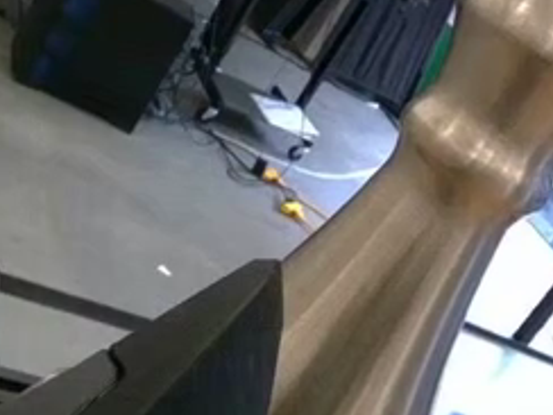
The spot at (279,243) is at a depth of 2.6 m.
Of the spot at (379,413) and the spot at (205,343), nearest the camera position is the spot at (205,343).
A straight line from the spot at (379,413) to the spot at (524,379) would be 2.9 m long.
